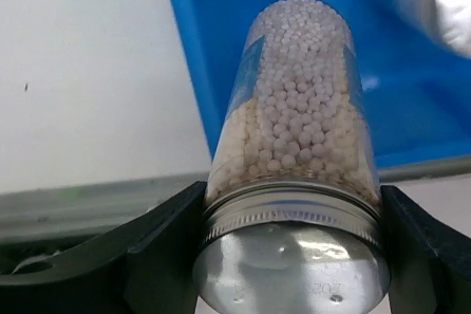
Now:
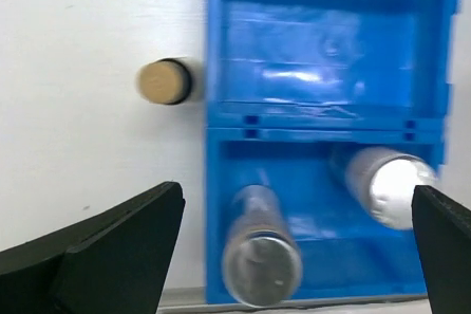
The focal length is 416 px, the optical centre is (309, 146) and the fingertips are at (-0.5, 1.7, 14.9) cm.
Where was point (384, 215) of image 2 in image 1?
[460, 37]
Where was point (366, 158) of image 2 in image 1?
out of view
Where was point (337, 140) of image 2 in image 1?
out of view
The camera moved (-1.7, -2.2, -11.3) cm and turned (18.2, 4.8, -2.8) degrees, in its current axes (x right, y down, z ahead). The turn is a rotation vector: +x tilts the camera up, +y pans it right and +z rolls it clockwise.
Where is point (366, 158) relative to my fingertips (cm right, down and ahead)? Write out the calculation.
Match in image 1: out of view, so can't triangulate
Depth ≈ 34.7 cm
Right of the camera = (x - centre x) × depth / focal length = (366 - 309) × 34.7 / 416 = 4.8 cm
Down from the camera = (y - centre y) × depth / focal length = (158 - 146) × 34.7 / 416 = 1.0 cm
Offset = (right, down, depth) - fingertips = (4.8, 1.0, 34.7) - (-0.5, 1.7, 14.9) = (5.3, -0.7, 19.8) cm
Between the fingers? no
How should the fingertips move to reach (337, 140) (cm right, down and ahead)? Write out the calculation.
Match in image 1: out of view, so can't triangulate
Depth ≈ 34.5 cm
Right of the camera = (x - centre x) × depth / focal length = (337 - 309) × 34.5 / 416 = 2.3 cm
Down from the camera = (y - centre y) × depth / focal length = (140 - 146) × 34.5 / 416 = -0.5 cm
Offset = (right, down, depth) - fingertips = (2.3, -0.5, 34.5) - (-0.5, 1.7, 14.9) = (2.8, -2.2, 19.6) cm
Between the fingers? no
